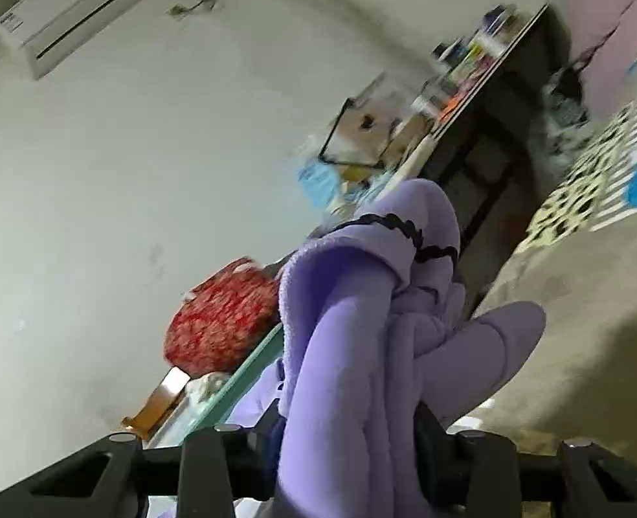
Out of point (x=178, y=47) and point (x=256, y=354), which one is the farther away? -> point (x=178, y=47)
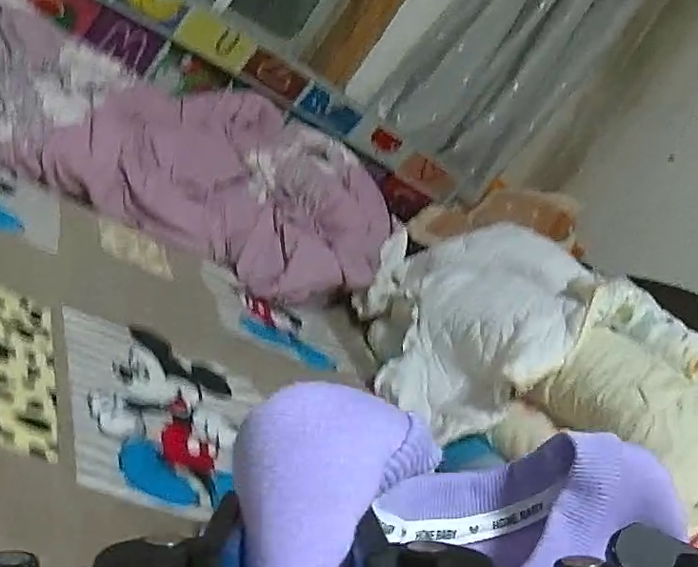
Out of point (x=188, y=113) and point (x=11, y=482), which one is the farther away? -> point (x=188, y=113)
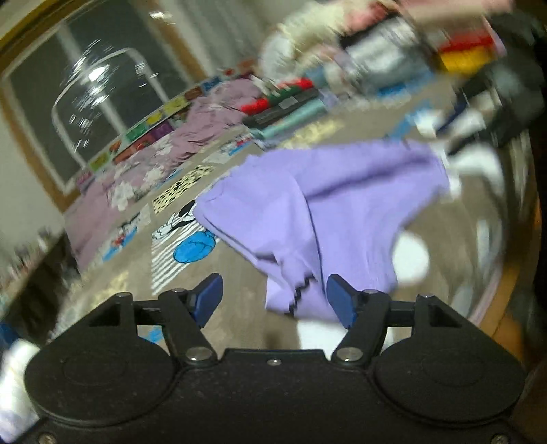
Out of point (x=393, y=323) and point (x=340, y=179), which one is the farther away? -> point (x=340, y=179)
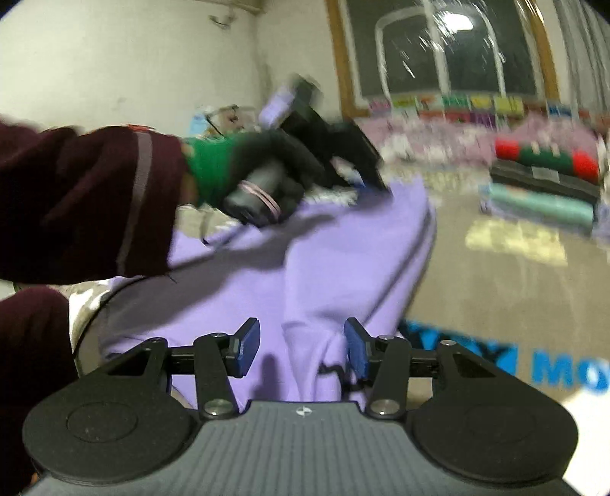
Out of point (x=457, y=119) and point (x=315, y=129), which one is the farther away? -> point (x=457, y=119)
